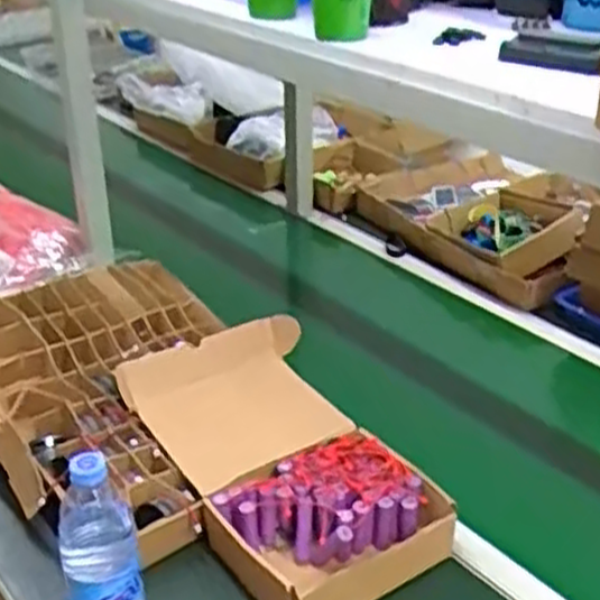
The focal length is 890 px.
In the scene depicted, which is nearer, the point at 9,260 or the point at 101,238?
the point at 9,260

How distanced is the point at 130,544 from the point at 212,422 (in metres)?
0.279

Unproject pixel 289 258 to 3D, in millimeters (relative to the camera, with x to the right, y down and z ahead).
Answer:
(-24, -99, 2122)

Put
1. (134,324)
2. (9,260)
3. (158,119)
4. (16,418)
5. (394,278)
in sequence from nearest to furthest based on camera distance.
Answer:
(16,418) < (134,324) < (9,260) < (394,278) < (158,119)

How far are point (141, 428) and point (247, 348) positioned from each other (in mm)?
174

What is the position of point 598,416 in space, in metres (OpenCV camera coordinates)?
(0.501, 0.196, 1.479)

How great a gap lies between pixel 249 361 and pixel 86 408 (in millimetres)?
213

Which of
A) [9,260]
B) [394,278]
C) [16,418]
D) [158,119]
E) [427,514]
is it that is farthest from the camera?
[158,119]

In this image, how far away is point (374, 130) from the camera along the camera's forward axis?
7.658 feet

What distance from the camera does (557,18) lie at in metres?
1.053

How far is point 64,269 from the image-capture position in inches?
56.77

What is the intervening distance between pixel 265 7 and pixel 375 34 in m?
0.156

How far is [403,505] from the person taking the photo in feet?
3.197

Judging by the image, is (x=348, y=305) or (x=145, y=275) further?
(x=348, y=305)

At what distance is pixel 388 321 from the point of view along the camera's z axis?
1.731 m

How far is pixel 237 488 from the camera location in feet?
3.220

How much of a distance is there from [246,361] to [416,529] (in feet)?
1.075

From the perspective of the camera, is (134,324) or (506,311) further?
(506,311)

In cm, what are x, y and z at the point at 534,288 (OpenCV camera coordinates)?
(40.0, -1.9, 150.6)

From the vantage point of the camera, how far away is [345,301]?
69.50 inches

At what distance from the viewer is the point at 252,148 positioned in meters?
2.091

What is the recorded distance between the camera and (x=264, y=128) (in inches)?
81.20

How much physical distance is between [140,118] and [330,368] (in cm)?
109.0
